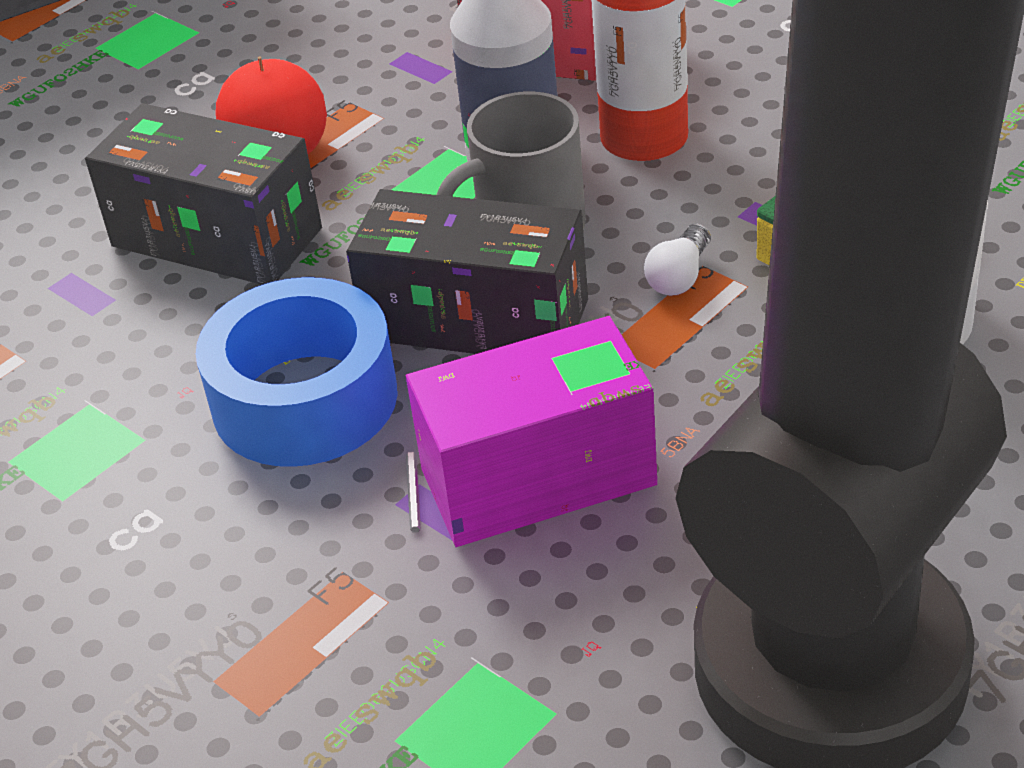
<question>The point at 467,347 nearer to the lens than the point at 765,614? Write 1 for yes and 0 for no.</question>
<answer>0</answer>
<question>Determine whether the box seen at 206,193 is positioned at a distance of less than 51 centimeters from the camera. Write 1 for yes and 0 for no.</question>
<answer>0</answer>
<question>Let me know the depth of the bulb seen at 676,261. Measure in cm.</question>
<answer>106.6 centimeters</answer>
